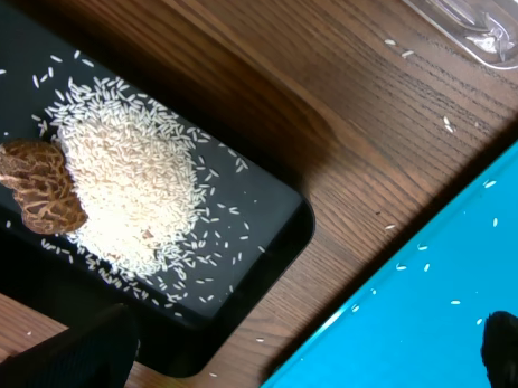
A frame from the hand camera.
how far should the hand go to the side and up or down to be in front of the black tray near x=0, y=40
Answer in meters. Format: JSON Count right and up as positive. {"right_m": -0.184, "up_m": 0.061}
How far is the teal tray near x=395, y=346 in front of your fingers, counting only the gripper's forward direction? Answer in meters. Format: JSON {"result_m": 0.139}
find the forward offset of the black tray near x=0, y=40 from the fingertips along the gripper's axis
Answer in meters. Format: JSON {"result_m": 0.162}
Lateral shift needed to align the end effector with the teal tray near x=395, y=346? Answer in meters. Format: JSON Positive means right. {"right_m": 0.069}
